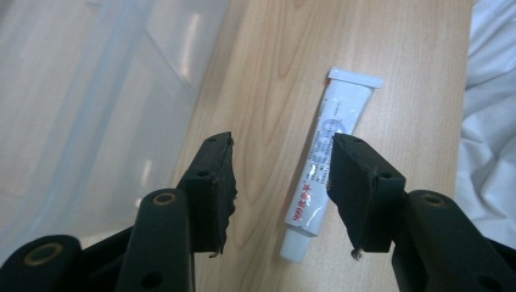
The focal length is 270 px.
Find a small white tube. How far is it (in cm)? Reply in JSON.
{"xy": [349, 88], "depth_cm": 17.3}
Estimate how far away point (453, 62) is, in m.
0.18
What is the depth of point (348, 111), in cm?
16.8
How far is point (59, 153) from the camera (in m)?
0.18
